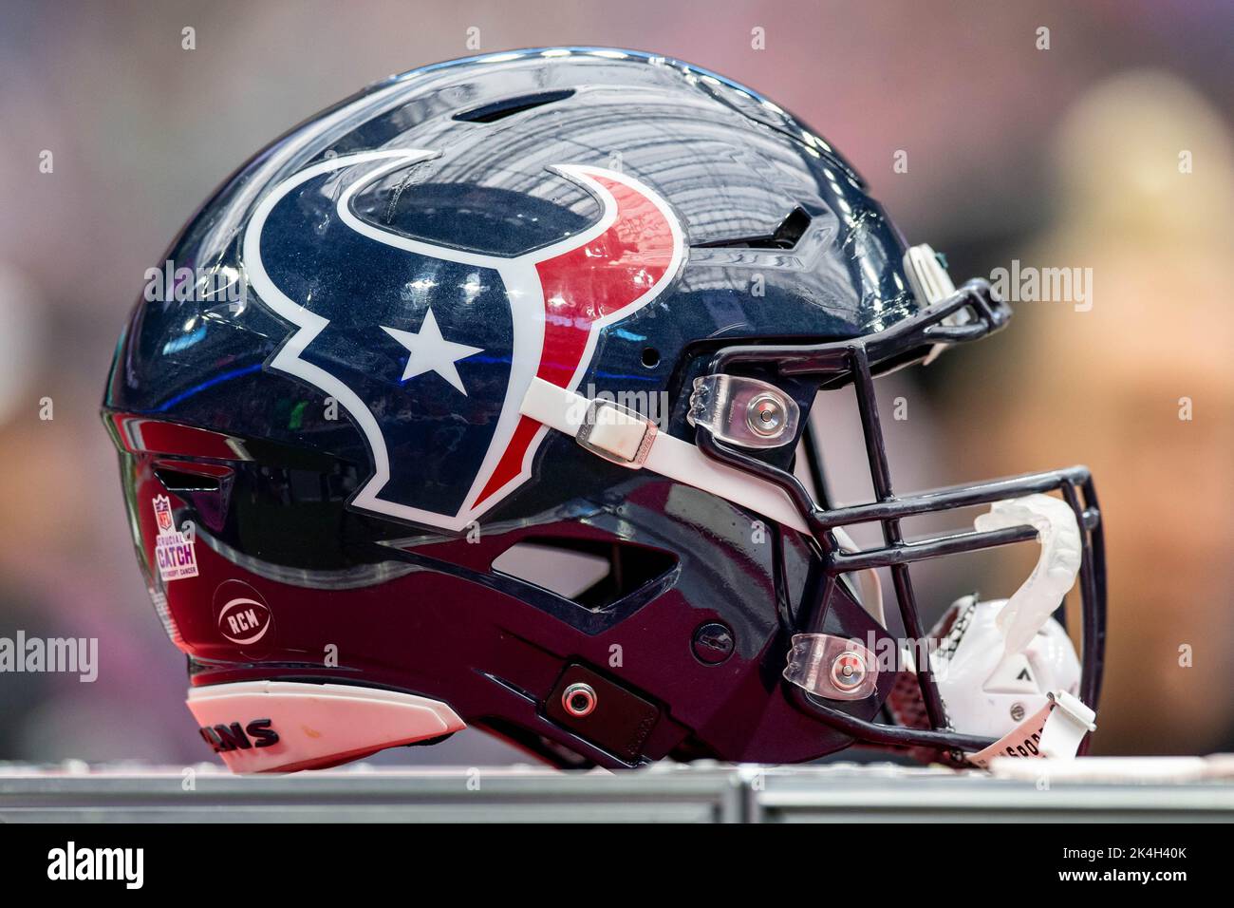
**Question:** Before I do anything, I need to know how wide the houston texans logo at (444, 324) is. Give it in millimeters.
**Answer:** Probably around 139 millimeters.

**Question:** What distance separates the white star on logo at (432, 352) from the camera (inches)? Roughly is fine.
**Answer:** Looks like 25 inches.

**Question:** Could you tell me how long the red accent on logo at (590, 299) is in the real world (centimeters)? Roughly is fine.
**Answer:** Around 12 centimeters long.

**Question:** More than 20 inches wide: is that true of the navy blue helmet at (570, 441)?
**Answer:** no

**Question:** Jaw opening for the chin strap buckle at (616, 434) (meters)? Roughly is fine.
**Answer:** I'd put it at 0.02 meters.

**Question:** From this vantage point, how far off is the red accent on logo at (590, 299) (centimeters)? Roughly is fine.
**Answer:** Looks like 63 centimeters.

